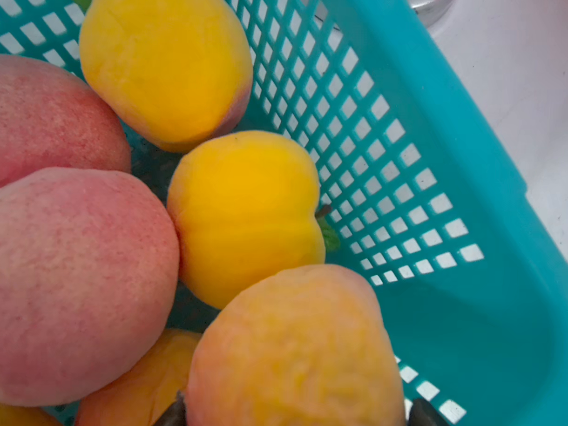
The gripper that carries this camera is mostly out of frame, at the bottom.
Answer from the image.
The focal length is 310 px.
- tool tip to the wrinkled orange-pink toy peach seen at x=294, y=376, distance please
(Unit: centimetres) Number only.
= 3.1
